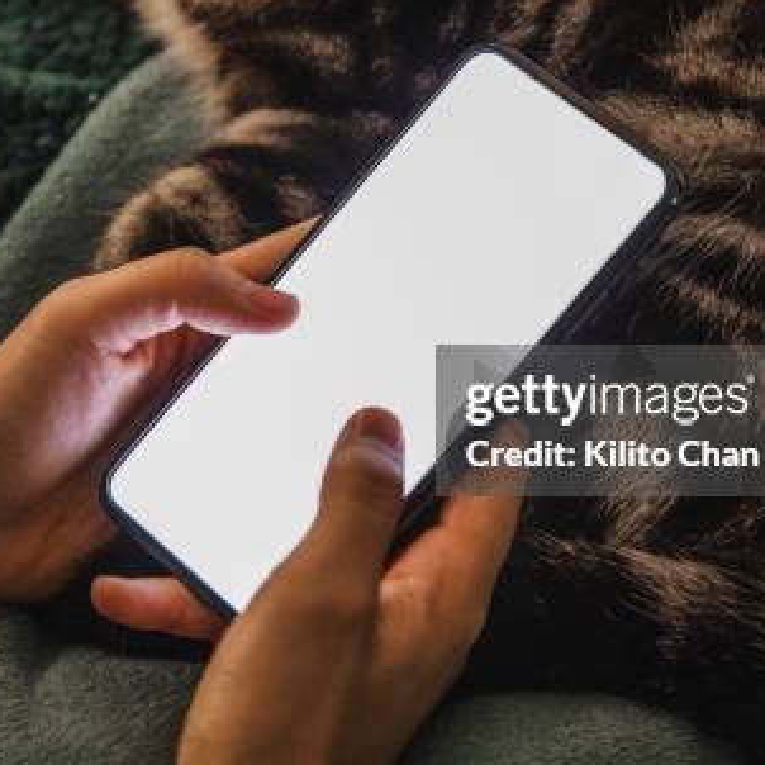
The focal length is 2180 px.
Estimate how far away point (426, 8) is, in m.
0.577
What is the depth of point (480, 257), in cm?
52.0
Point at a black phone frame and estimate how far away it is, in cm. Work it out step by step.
Position in the image: (358, 181)
Opposite edges: (135, 540), (626, 125)
Size in the image = √((626 - 135)² + (540 - 125)²) = 643 px
Actual size ≈ 14.9 cm
Distance from the camera = focal length · actual size / size in the image = 2180 · 14.9 / 643 = 50.5 cm
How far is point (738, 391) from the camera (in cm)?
50.1
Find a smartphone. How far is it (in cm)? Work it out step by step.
Position in the image: (386, 305)
Opposite edges: (148, 548), (599, 112)
Size in the image = √((599 - 148)² + (548 - 112)²) = 627 px
Actual size ≈ 14.9 cm
Distance from the camera = focal length · actual size / size in the image = 2180 · 14.9 / 627 = 51.8 cm
